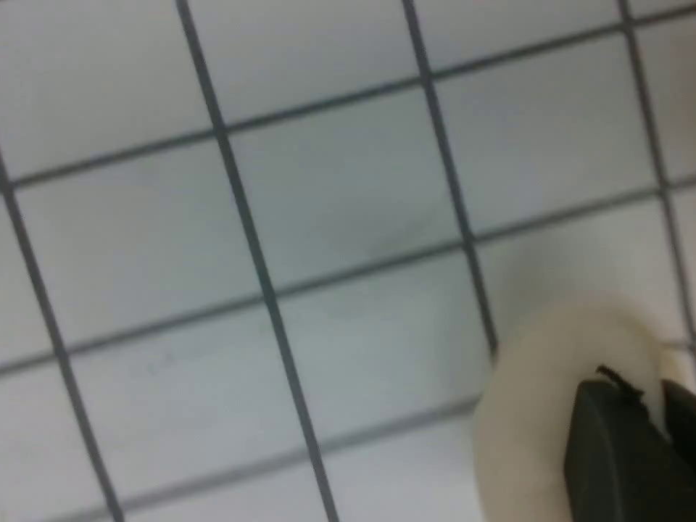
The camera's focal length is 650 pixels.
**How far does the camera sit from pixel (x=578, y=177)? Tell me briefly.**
The z-distance from the camera to pixel (x=578, y=177) is 15.3 centimeters.

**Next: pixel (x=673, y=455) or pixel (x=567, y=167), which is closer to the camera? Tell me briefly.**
Comparing pixel (x=673, y=455) and pixel (x=567, y=167), the smaller distance from the camera belongs to pixel (x=673, y=455).

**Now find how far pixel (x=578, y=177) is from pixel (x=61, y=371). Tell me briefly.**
A string stretched from pixel (x=61, y=371) to pixel (x=578, y=177) would measure 12.7 centimeters.

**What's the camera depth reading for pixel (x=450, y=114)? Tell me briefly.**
In camera coordinates, pixel (x=450, y=114) has a depth of 15.0 centimeters.

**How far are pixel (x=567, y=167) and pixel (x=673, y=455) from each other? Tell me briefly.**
Pixel (x=567, y=167) and pixel (x=673, y=455) are 7.9 centimeters apart.

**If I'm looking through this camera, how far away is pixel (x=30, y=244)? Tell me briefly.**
The camera is separated from pixel (x=30, y=244) by 14.8 centimeters.

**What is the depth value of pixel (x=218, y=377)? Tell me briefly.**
Pixel (x=218, y=377) appears at a camera distance of 15.4 centimeters.

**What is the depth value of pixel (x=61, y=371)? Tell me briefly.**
Relative to the camera, pixel (x=61, y=371) sits at a depth of 15.2 centimeters.

